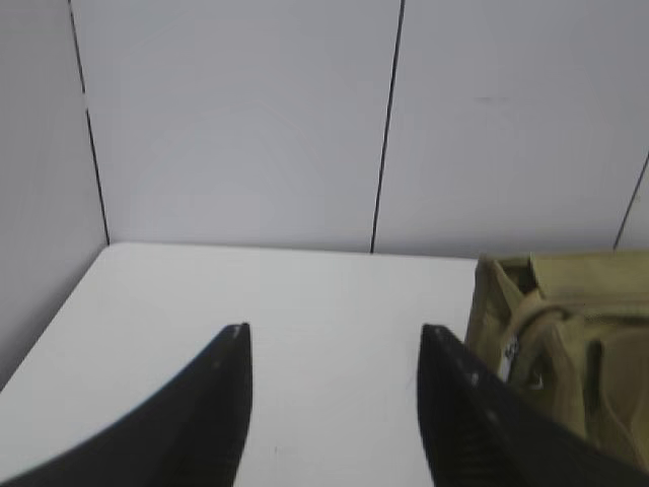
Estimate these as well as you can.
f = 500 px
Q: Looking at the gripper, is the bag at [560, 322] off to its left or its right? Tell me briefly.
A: Right for the bag at [560, 322].
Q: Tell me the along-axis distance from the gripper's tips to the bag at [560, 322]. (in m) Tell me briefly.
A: 0.171 m in the pointing direction.
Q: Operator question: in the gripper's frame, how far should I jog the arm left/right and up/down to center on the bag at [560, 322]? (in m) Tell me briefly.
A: You'd move 0.143 m right and 0.095 m down.
